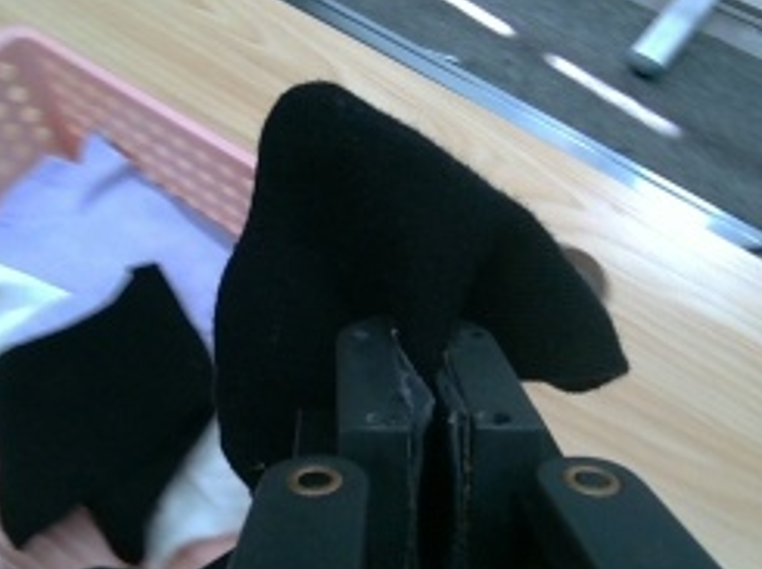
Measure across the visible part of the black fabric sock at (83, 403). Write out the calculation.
Physical size ≈ 9.7 cm
Edge pixels: (43, 339), (151, 510)
Apparent size = √((151 − 43)² + (510 − 339)²) = 202 px
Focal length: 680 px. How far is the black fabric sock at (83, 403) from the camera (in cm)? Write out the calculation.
Distance = focal length × physical size ÷ apparent size = 680 × 9.7 ÷ 202 = 32.7 cm
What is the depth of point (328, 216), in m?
0.116
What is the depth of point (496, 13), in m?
1.358
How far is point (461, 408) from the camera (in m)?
0.082
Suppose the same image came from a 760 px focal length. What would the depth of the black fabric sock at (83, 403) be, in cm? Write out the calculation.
Distance = focal length × physical size ÷ apparent size = 760 × 9.7 ÷ 202 = 36.5 cm
